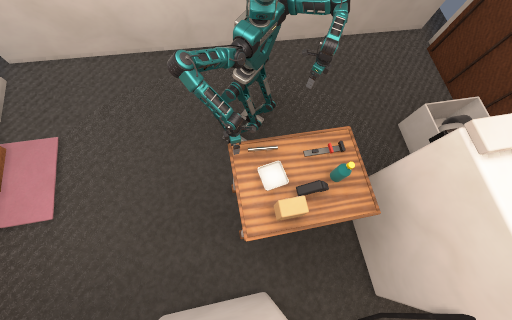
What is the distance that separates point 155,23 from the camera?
224.1 cm

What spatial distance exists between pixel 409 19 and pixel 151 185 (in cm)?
324.5

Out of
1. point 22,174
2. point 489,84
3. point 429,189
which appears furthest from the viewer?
point 489,84

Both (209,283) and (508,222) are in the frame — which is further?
(209,283)

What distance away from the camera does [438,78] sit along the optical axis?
273.8 cm

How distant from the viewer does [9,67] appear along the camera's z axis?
7.617 ft

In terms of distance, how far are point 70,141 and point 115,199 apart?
67.5cm

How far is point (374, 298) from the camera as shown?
1923mm

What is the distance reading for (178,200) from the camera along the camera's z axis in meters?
2.045

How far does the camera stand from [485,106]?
232.6cm

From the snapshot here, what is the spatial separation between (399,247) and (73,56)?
3192mm

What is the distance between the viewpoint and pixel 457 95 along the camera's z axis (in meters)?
2.602

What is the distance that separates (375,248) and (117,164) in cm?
215.6

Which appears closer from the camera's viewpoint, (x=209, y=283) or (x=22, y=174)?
(x=209, y=283)

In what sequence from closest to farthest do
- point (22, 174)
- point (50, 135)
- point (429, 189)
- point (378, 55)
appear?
1. point (429, 189)
2. point (22, 174)
3. point (50, 135)
4. point (378, 55)

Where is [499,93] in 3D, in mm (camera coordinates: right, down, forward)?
(2179, -595, 2224)

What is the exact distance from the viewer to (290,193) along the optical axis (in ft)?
4.173

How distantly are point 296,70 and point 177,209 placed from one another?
5.927ft

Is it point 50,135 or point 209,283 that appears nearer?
point 209,283

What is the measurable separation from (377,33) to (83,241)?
11.715ft

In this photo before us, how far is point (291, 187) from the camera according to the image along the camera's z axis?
1.283 meters

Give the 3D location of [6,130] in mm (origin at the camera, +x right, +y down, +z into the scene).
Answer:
(-2125, -251, 2117)

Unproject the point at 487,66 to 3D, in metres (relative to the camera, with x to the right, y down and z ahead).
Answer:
(2.128, -0.860, 2.285)
